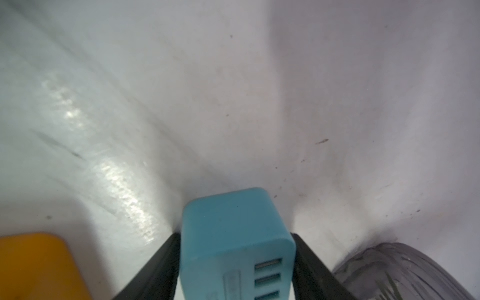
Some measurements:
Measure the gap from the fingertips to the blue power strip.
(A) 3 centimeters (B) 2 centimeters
(A)
